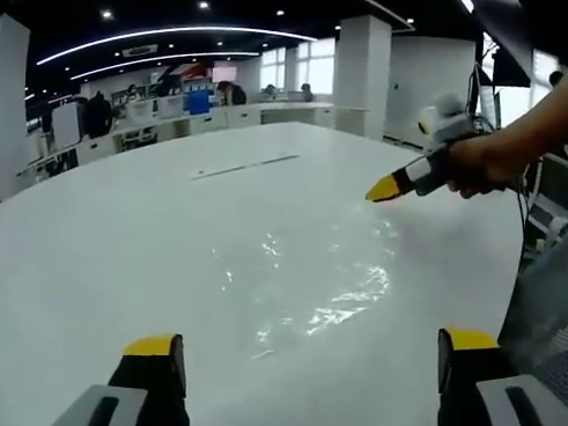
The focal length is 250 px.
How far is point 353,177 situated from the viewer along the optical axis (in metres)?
0.538

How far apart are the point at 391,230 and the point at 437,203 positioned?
181 millimetres

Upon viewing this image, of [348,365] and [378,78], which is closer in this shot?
[348,365]

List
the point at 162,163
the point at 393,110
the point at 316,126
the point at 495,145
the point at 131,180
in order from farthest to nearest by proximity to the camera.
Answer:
1. the point at 393,110
2. the point at 316,126
3. the point at 162,163
4. the point at 131,180
5. the point at 495,145

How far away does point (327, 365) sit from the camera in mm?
167

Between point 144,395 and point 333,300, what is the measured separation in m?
0.203

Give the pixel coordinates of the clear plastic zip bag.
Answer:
[309,285]

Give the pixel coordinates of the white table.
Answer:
[83,244]

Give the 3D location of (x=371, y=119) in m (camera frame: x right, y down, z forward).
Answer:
(1.514, -1.662, 3.910)

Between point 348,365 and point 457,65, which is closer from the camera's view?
point 348,365

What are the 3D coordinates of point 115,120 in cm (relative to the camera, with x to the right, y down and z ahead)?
(-176.9, -94.9, 195.9)

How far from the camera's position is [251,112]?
2731 mm

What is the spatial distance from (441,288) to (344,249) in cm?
13.4

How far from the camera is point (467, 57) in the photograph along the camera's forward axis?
9.456 feet

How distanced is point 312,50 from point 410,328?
6.795 meters

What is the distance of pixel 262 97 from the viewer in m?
5.457

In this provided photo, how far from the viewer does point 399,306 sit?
0.708 ft

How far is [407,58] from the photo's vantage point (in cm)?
385.6

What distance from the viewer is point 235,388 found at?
0.149 m
